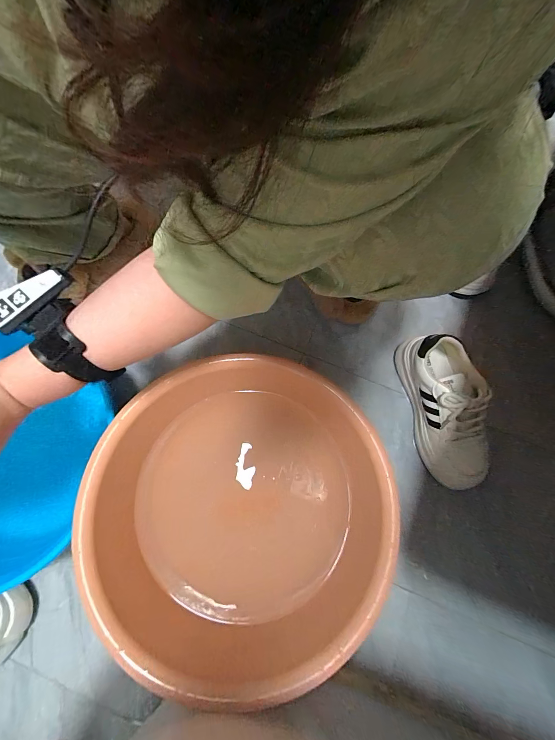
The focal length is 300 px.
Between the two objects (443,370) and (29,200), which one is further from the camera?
(443,370)

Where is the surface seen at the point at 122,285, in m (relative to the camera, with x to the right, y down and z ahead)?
(-0.127, -0.070, 0.245)

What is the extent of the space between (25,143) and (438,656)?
2.704 ft

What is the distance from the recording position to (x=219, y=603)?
0.478 meters

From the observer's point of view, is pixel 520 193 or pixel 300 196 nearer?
pixel 300 196

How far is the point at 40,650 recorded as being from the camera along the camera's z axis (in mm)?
435

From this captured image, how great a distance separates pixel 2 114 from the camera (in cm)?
25.0

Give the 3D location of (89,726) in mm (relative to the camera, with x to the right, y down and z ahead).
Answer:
(-264, 501, 417)

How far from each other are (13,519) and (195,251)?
1.587ft

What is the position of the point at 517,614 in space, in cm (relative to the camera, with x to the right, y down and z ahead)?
(37.8, 38.5, 46.8)

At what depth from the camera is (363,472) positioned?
1.329ft

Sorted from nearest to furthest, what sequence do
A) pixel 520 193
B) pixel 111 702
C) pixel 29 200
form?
pixel 520 193, pixel 29 200, pixel 111 702

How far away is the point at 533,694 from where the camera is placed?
440 mm

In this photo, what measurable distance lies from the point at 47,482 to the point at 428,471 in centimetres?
60.9

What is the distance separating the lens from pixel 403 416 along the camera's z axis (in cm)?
53.8

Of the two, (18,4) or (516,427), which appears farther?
(516,427)

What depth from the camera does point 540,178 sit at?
0.198 meters

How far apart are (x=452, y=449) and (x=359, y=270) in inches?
13.82

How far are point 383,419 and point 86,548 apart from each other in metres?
0.481

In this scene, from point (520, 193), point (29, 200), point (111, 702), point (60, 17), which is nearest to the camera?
point (60, 17)

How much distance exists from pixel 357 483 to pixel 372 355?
27.5cm

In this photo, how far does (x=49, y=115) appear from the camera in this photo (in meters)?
0.272

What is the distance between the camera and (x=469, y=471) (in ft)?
1.492
